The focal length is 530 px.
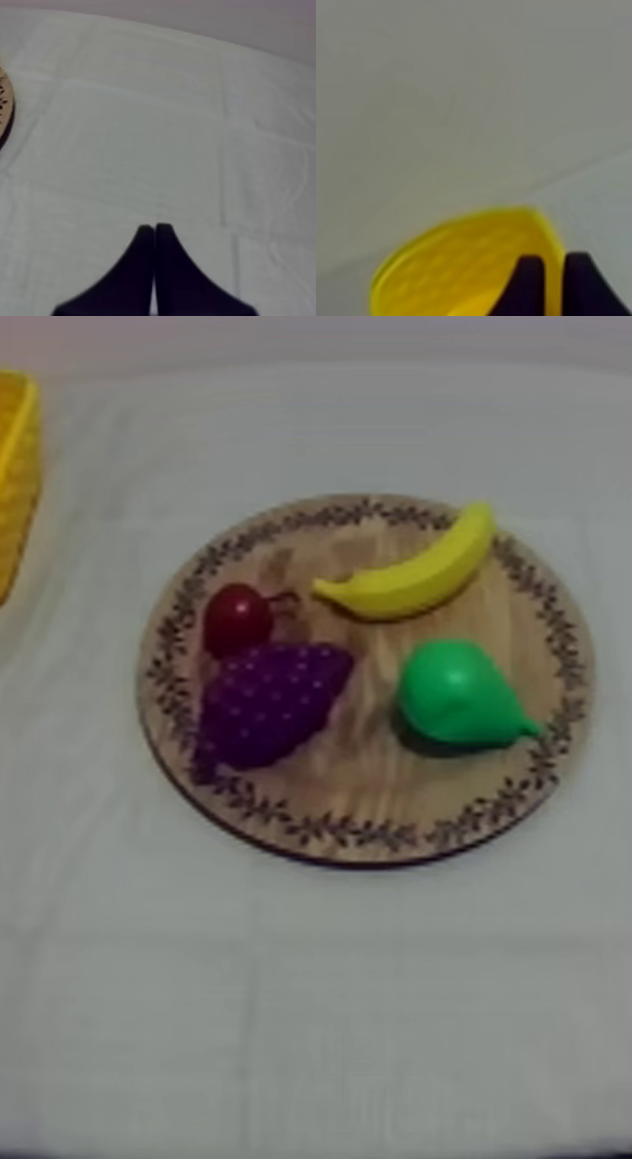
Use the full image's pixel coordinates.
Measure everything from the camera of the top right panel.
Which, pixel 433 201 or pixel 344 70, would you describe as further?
pixel 433 201

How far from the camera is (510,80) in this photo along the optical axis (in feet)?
2.110

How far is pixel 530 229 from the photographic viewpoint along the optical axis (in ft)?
1.763

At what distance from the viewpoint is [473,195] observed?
0.713 metres

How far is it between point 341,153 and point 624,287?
1.217ft

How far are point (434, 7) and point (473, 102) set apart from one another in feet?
0.424

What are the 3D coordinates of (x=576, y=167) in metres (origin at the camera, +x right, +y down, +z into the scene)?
(0.141, 0.012, 0.724)

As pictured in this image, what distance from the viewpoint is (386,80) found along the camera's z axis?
0.612 meters

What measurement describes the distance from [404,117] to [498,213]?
177 millimetres

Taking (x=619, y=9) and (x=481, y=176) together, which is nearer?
(x=619, y=9)

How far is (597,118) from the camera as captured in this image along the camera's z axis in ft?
2.270

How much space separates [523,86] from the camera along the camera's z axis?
0.648m

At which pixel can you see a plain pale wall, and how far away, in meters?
(496, 32), 0.609 meters

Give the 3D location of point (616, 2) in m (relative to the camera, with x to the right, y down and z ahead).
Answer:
(0.170, -0.192, 0.614)

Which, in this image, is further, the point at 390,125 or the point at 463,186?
the point at 463,186

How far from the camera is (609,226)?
0.636 meters

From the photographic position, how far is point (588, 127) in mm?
696

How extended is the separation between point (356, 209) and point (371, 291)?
185 millimetres
